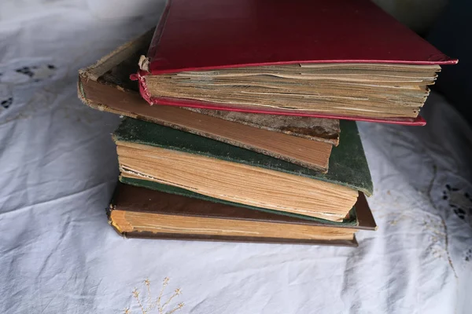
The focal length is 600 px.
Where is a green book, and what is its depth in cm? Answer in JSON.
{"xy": [243, 170], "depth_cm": 29.3}
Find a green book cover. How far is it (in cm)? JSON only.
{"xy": [212, 148], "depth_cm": 28.6}
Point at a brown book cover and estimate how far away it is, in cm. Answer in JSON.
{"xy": [219, 213], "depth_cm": 30.5}
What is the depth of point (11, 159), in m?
0.345
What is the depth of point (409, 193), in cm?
36.4
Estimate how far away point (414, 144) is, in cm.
40.0
